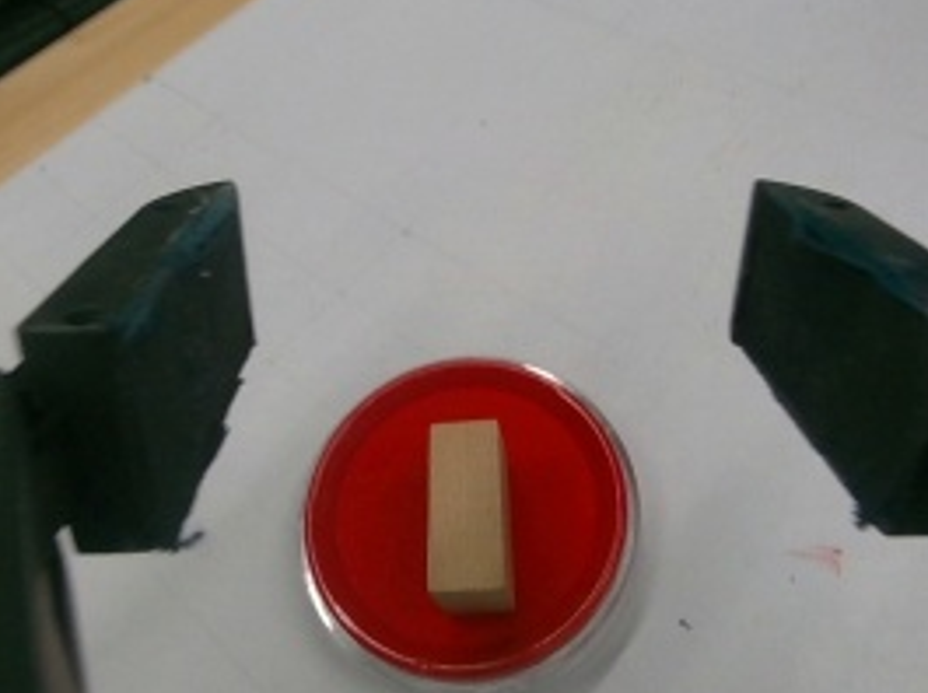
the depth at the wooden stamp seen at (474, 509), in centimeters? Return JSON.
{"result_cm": 15}
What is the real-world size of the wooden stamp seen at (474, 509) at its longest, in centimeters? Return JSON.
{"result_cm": 4}
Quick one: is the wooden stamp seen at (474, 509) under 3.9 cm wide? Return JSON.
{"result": true}
